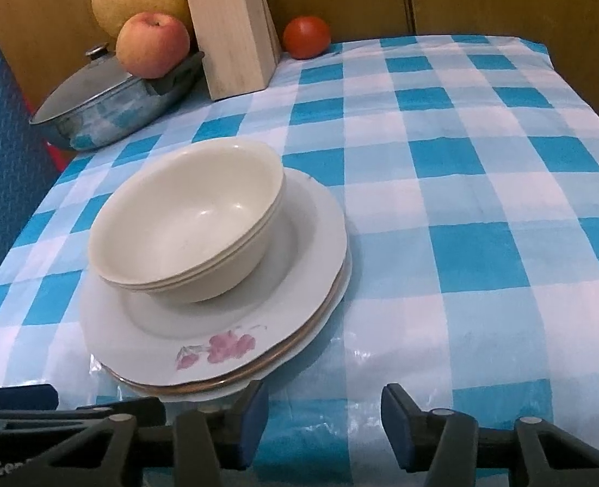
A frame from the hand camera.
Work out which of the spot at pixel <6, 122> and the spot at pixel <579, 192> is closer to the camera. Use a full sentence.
The nearer to the camera, of the spot at pixel <6, 122> and the spot at pixel <579, 192>, is the spot at pixel <579, 192>.

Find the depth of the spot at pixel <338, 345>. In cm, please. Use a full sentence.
The camera depth at the spot at pixel <338, 345> is 21.4 centimeters.

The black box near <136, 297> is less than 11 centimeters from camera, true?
No black box in view, so I can't say.

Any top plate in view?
yes

